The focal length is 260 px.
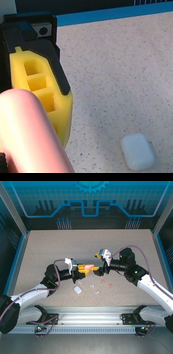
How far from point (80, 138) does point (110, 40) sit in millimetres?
295

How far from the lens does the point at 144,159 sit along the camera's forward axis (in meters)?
0.399

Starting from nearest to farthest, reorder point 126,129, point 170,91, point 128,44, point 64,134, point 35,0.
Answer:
1. point 64,134
2. point 126,129
3. point 170,91
4. point 128,44
5. point 35,0

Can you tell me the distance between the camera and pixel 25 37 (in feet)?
0.513

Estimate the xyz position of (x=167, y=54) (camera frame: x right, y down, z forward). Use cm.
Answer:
(19.3, -7.5, 60.9)

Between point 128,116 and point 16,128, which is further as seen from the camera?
point 128,116

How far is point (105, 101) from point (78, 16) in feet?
1.123

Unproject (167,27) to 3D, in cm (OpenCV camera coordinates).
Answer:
(22.1, -16.2, 69.8)

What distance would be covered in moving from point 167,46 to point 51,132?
0.588 meters

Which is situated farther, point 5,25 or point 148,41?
point 148,41

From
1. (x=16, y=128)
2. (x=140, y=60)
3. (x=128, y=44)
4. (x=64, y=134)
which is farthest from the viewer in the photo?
(x=128, y=44)

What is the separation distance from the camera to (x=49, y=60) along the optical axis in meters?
0.150

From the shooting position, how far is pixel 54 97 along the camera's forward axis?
14.0cm

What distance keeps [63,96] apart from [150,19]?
648 millimetres

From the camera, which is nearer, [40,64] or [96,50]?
[40,64]

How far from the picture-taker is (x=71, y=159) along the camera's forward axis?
42.3cm

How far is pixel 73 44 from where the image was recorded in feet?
2.091

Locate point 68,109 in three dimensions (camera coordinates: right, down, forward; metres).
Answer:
(-0.009, 0.012, 0.138)

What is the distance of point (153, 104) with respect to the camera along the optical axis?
1.646 feet

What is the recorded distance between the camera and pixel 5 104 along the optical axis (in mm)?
105

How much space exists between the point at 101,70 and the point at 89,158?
0.696 feet

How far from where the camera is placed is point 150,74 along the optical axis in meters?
0.560

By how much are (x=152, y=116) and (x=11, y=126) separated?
410 millimetres
